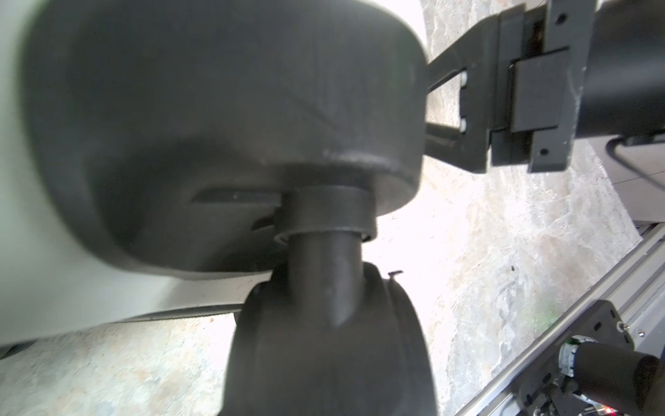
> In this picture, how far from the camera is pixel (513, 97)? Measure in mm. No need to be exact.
117 mm from the camera.
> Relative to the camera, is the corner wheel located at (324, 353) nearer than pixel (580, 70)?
yes
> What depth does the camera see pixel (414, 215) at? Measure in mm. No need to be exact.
I'd say 298 mm.
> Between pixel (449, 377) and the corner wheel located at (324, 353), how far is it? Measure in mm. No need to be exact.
~308 mm
